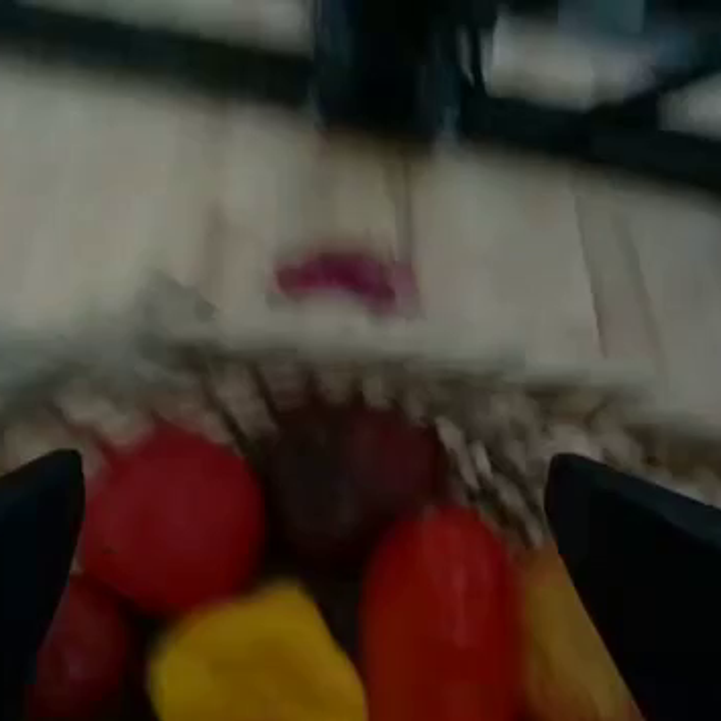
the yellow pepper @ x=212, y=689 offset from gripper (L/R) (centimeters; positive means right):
-3
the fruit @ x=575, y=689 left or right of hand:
right
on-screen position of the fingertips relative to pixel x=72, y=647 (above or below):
above
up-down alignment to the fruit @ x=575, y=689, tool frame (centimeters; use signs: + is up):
-13
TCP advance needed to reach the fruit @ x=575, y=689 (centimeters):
8
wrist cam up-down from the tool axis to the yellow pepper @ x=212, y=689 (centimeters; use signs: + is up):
-12
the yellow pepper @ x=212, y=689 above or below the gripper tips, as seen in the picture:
below
